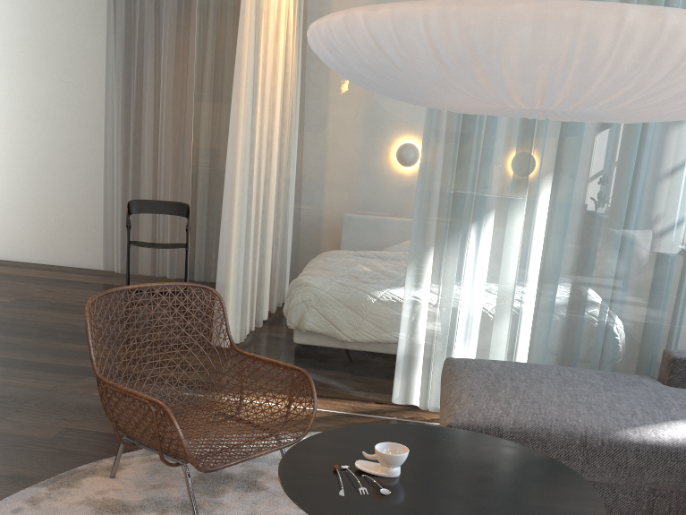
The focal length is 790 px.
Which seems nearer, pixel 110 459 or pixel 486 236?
pixel 110 459

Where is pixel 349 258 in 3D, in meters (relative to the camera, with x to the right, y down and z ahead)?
(0.03, 0.01, 3.85)

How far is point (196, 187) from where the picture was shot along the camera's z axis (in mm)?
3901

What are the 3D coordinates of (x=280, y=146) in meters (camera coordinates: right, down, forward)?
(-0.30, -0.52, 3.82)

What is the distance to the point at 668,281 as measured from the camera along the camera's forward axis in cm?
367

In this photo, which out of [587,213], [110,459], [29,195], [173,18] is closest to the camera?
[110,459]

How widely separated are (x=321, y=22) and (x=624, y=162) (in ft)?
6.31

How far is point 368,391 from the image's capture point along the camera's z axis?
12.9 ft

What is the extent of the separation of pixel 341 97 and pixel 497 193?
2.79ft

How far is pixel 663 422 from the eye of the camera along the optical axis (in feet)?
9.20

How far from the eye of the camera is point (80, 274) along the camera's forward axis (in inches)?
283

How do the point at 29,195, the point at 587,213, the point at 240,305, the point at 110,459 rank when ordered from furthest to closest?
the point at 29,195, the point at 240,305, the point at 587,213, the point at 110,459

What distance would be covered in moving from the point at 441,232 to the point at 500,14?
1.98 meters

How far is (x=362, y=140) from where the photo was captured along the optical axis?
3.77 m

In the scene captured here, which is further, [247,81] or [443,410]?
[247,81]

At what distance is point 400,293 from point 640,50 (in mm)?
2121

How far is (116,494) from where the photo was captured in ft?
9.19

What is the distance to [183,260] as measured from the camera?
708 centimetres

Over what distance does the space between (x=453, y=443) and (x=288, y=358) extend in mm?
1741

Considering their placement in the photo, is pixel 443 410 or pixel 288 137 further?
pixel 288 137

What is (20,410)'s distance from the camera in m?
3.61

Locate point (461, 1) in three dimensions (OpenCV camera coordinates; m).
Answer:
(0.27, -0.58, 1.88)

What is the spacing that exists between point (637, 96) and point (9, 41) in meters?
6.66
